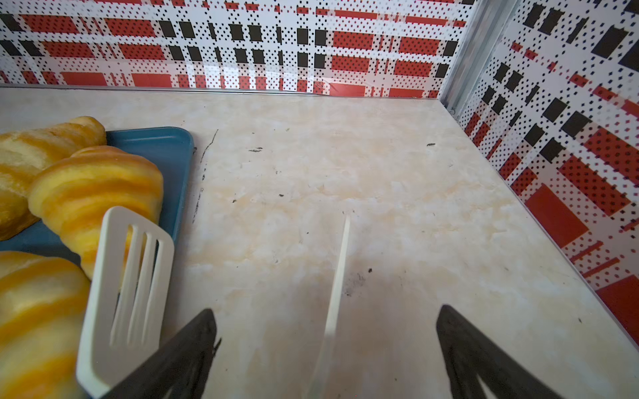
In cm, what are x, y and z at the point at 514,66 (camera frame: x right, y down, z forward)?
(27.7, -17.5, 32.5)

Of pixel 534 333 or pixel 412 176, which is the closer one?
pixel 534 333

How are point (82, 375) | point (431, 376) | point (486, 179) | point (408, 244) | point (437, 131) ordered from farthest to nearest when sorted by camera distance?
1. point (437, 131)
2. point (486, 179)
3. point (408, 244)
4. point (431, 376)
5. point (82, 375)

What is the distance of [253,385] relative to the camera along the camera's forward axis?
13.5 centimetres

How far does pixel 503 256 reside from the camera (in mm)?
202

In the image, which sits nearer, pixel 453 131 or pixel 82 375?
pixel 82 375

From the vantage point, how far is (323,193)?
0.783 feet

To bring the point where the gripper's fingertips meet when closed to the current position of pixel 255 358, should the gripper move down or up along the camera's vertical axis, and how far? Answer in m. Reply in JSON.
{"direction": "down", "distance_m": 0.048}

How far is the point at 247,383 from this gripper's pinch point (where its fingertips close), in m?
0.084

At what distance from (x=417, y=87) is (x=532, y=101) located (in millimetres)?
178

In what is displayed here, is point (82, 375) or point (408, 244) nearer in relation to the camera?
point (82, 375)

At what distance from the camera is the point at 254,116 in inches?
12.88

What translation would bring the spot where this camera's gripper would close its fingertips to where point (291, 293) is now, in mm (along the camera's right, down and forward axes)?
(-24, 20, 76)

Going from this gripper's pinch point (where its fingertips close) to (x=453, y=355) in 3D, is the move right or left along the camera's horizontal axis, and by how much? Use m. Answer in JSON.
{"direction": "right", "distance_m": 0.046}

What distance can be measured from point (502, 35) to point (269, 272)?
0.458 meters

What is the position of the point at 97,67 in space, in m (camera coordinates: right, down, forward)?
(-0.398, -0.208, 0.392)

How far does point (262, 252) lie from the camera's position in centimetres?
19.1

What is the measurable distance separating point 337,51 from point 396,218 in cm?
30.9

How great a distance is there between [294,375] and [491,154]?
405mm

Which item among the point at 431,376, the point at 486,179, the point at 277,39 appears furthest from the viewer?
the point at 277,39

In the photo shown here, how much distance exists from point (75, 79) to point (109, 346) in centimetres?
52.0

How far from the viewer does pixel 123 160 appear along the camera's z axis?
0.183m

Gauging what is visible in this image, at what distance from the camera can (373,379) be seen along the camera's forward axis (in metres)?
0.140

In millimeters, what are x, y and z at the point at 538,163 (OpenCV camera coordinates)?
(280, -38, 292)

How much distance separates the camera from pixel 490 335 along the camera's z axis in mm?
160

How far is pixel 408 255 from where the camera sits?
0.197 metres

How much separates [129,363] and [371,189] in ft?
0.715
